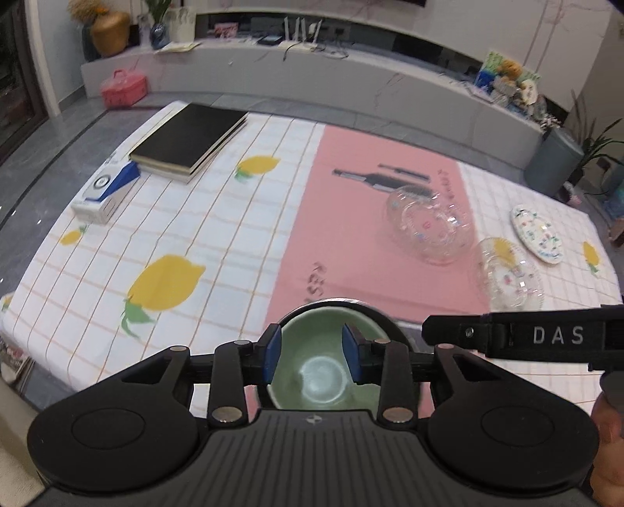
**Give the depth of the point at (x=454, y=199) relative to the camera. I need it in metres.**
Roughly 0.467 m.

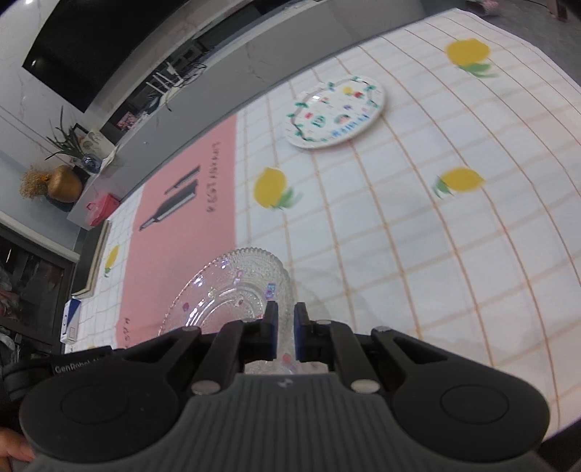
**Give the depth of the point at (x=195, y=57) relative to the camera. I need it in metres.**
Roughly 1.273 m.

